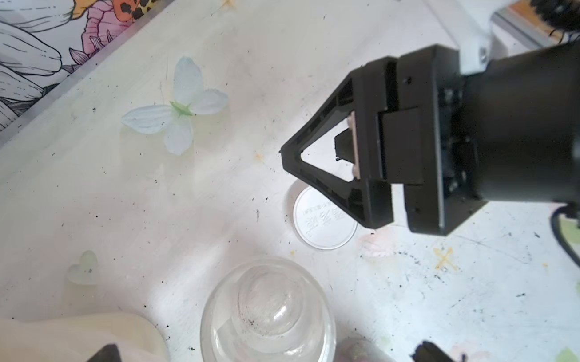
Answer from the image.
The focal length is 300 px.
Input: How much further away from here is pixel [191, 207] than pixel [368, 182]?
Output: Approximately 16.9 cm.
Input: Pixel [178, 45] vs pixel [194, 360]: is the first one farther from the camera?
Output: Yes.
Input: How far does pixel [507, 346] lie from the point of view of this shot?
Output: Approximately 28.6 cm.
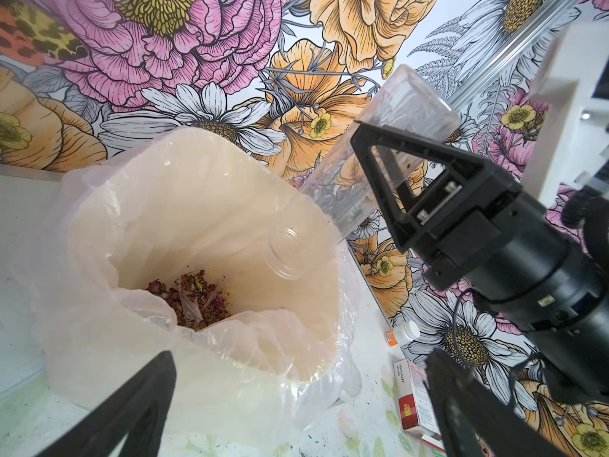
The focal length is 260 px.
Input: How much further away from here is the orange label at [391, 338] than pixel [571, 294]?
Output: Approximately 56.0 cm.
Input: Pixel [429, 377] vs the red-and-white carton at [414, 396]: is the first one farther from the camera?
Output: No.
Input: How far does pixel [449, 181] lie from the point of view of this shot?
Output: Approximately 14.4 cm.
